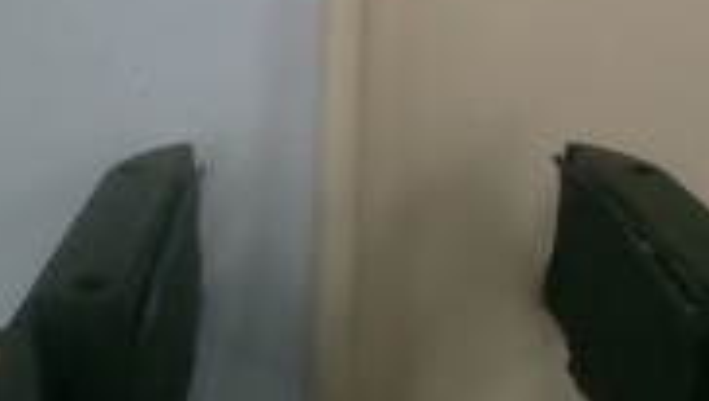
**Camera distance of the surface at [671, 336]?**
The depth is 7.1 cm.

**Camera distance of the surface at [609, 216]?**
The depth is 8.2 cm.

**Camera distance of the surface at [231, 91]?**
The depth is 11.3 cm.

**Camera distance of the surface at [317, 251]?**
The depth is 11.1 cm.

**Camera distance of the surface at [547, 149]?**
The depth is 11.9 cm.

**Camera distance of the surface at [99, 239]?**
The depth is 7.4 cm.

